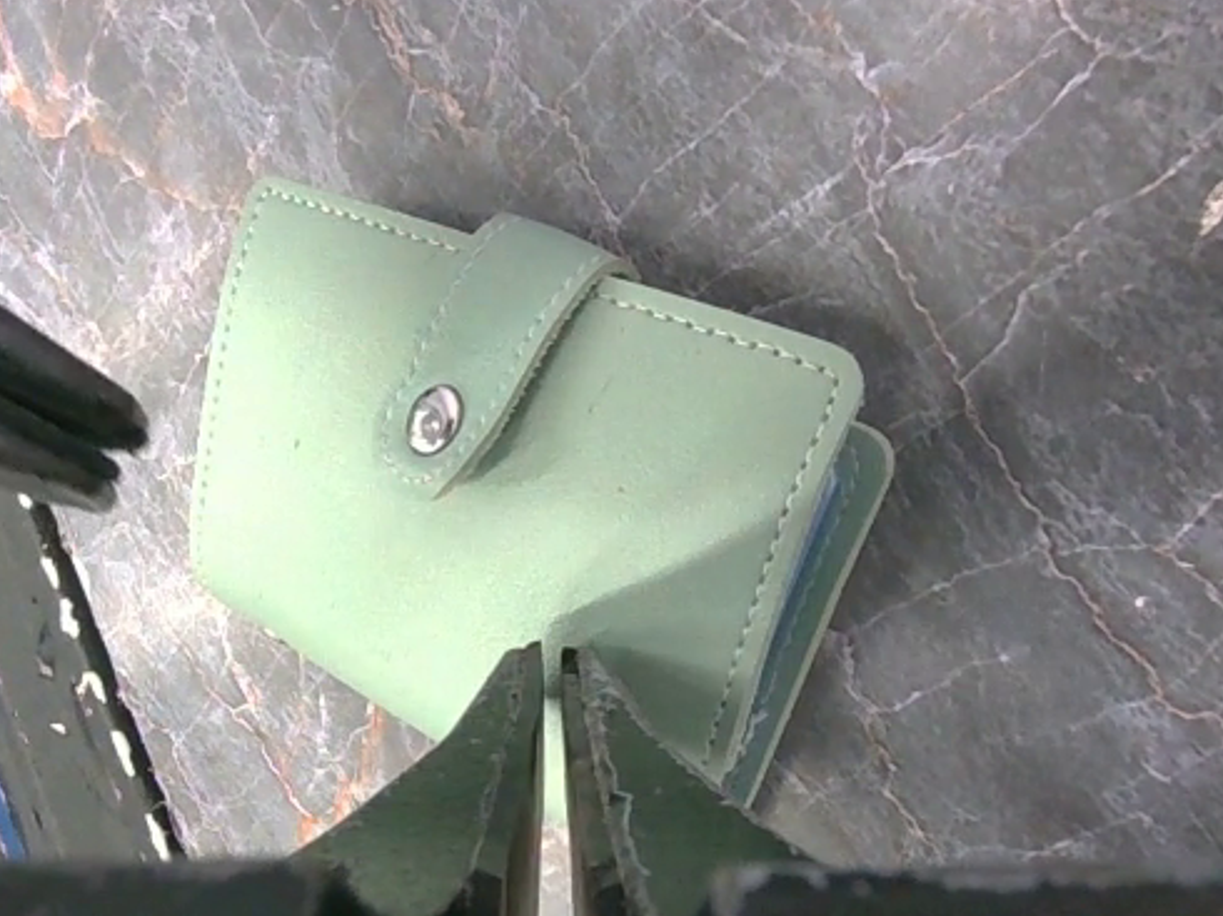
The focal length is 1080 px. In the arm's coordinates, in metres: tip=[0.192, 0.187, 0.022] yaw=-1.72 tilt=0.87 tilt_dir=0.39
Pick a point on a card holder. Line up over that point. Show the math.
Card holder: at (530, 455)
Where the gripper would land: (624, 637)
Gap right in the image ~ -0.004 m
Gap up in the image ~ 0.029 m
Image right, in the arm's axes = (cos(yaw), sin(yaw)) = (cos(-1.72), sin(-1.72)) = (-0.149, -0.989)
Image up, in the arm's axes = (-sin(yaw), cos(yaw)) = (0.989, -0.149)
Move = gap right * image right + gap up * image up = -0.004 * (-0.149, -0.989) + 0.029 * (0.989, -0.149) = (0.029, 0.000) m
Goal = tip + move = (0.192, 0.187) + (0.029, 0.000) = (0.221, 0.187) m
Distance to move = sqrt(0.029**2 + 0.000**2) = 0.029 m
Lined up before moving (within 0.02 m)? 0.029 >= 0.02, so no
